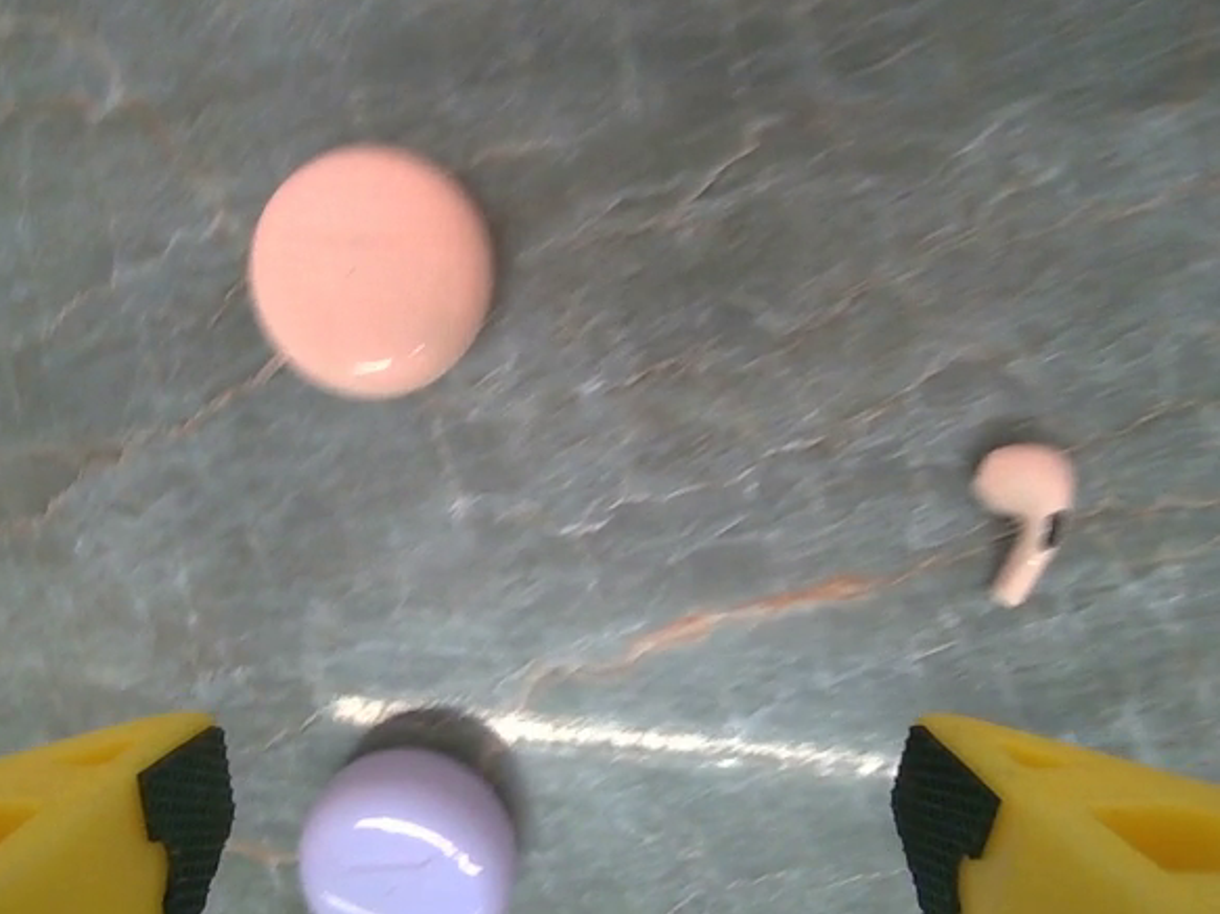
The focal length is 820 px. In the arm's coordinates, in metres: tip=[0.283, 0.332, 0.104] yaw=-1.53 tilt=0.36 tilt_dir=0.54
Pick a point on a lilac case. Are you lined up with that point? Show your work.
Lilac case: pixel (407, 858)
Spot straight below the gripper: (633, 551)
Gap right in the picture ~ -0.047 m
Gap up in the picture ~ -0.065 m
Picture right, in the arm's axes = (cos(yaw), sin(yaw)) = (cos(-1.53), sin(-1.53)) = (0.041, -0.999)
Picture up, in the arm's axes = (-sin(yaw), cos(yaw)) = (0.999, 0.041)
Move = gap right * picture right + gap up * picture up = -0.047 * (0.041, -0.999) + (-0.065) * (0.999, 0.041) = (-0.067, 0.044) m
Goal = tip + move = (0.283, 0.332) + (-0.067, 0.044) = (0.216, 0.376) m
Distance to move = sqrt((-0.067)**2 + 0.044**2) = 0.080 m
Lined up (within 0.02 m)? 0.080 >= 0.02, so no
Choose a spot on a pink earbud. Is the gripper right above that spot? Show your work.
Pink earbud: pixel (1026, 496)
Spot straight below the gripper: (633, 551)
Gap right in the picture ~ 0.076 m
Gap up in the picture ~ 0.016 m
Picture right, in the arm's axes = (cos(yaw), sin(yaw)) = (cos(-1.53), sin(-1.53)) = (0.041, -0.999)
Picture up, in the arm's axes = (-sin(yaw), cos(yaw)) = (0.999, 0.041)
Move = gap right * picture right + gap up * picture up = 0.076 * (0.041, -0.999) + 0.016 * (0.999, 0.041) = (0.019, -0.075) m
Goal = tip + move = (0.283, 0.332) + (0.019, -0.075) = (0.302, 0.257) m
Distance to move = sqrt(0.019**2 + (-0.075)**2) = 0.077 m
Lined up (within 0.02 m)? 0.077 >= 0.02, so no
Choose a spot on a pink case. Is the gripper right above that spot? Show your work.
Pink case: pixel (373, 266)
Spot straight below the gripper: (633, 551)
Gap right in the picture ~ -0.049 m
Gap up in the picture ~ 0.060 m
Picture right, in the arm's axes = (cos(yaw), sin(yaw)) = (cos(-1.53), sin(-1.53)) = (0.041, -0.999)
Picture up, in the arm's axes = (-sin(yaw), cos(yaw)) = (0.999, 0.041)
Move = gap right * picture right + gap up * picture up = -0.049 * (0.041, -0.999) + 0.060 * (0.999, 0.041) = (0.058, 0.051) m
Goal = tip + move = (0.283, 0.332) + (0.058, 0.051) = (0.341, 0.383) m
Distance to move = sqrt(0.058**2 + 0.051**2) = 0.077 m
Lined up (within 0.02 m)? 0.077 >= 0.02, so no
